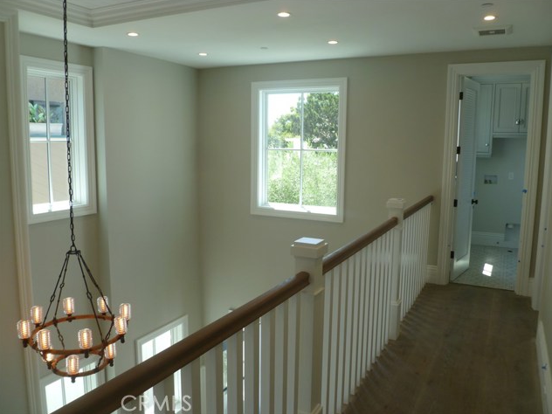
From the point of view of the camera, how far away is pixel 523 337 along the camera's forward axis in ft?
12.1

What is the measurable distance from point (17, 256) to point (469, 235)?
16.2ft

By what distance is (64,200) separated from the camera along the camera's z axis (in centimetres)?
510

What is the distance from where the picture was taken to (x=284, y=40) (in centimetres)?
463

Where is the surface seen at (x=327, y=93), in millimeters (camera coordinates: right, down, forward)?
(652, -1453, 5903)

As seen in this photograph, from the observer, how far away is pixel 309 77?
5.85m

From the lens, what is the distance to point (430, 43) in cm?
462

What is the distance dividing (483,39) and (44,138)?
14.6 feet

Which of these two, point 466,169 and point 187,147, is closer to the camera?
point 466,169

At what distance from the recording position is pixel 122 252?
5528 mm

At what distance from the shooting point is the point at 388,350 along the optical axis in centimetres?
344

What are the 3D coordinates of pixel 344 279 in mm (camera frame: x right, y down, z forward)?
(381, 400, 2573)

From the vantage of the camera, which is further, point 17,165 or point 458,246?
point 458,246

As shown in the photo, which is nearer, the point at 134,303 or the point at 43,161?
the point at 43,161

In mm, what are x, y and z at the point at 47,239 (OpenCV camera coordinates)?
(-2376, 341, 4821)

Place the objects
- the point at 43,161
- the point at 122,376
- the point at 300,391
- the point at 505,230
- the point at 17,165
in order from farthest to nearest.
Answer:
1. the point at 505,230
2. the point at 43,161
3. the point at 17,165
4. the point at 300,391
5. the point at 122,376

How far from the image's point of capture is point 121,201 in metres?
5.46

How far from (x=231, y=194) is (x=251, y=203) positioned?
0.35 meters

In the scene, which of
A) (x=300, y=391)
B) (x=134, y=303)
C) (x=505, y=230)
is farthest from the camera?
(x=505, y=230)

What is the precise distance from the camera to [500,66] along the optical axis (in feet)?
15.8

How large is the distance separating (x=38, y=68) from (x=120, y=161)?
1.28 m

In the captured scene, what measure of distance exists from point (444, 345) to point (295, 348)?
2016mm

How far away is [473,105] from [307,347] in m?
4.32
